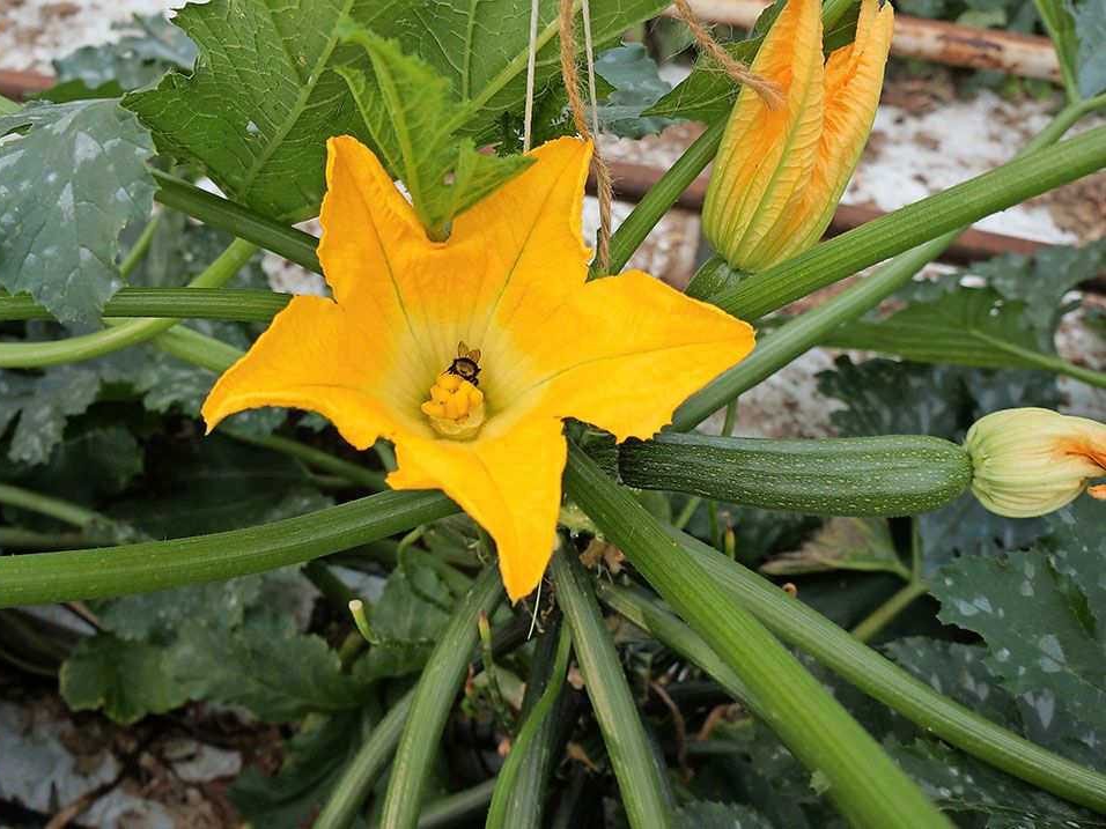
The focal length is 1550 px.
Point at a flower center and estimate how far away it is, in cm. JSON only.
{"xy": [454, 407], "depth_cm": 49.0}
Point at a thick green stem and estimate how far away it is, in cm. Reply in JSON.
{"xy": [841, 303], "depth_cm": 59.9}
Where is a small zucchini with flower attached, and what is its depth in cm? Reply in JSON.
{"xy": [805, 471], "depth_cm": 51.3}
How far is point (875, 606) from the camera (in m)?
0.751
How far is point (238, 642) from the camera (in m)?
0.682
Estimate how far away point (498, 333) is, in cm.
50.4
